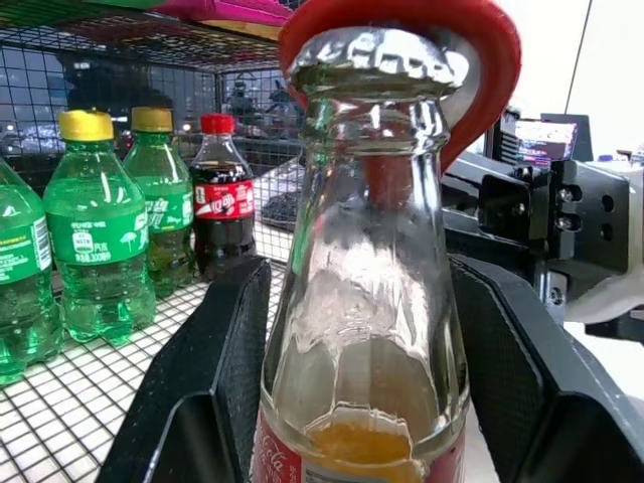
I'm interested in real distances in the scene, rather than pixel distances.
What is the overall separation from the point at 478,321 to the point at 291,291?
3.9 centimetres

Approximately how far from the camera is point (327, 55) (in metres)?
0.07

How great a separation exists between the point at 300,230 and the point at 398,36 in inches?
1.66

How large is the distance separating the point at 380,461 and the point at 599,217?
0.373 ft

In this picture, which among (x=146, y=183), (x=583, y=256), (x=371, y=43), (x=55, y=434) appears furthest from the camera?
(x=146, y=183)

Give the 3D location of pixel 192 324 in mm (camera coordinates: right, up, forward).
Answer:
(-25, -15, 74)

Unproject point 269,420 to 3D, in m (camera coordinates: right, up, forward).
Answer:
(-0.012, -0.037, 0.084)

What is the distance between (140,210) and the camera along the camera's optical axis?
0.948 feet

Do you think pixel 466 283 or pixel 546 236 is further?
pixel 546 236

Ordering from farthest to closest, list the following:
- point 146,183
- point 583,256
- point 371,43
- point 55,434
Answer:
point 146,183, point 55,434, point 583,256, point 371,43

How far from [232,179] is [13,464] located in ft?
0.86

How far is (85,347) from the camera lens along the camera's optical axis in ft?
0.98

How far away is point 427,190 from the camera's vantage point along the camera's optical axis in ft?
0.27

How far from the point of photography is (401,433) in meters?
0.08

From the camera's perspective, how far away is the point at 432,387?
7.7cm

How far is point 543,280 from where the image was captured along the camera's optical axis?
0.454 feet

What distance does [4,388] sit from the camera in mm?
251

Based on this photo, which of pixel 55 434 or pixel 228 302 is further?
pixel 55 434

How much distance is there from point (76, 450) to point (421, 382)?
215 mm

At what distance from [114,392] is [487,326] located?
0.837 ft

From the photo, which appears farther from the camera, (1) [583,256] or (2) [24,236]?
(2) [24,236]

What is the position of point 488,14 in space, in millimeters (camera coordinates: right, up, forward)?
(30, 42, 72)

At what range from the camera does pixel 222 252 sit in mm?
406
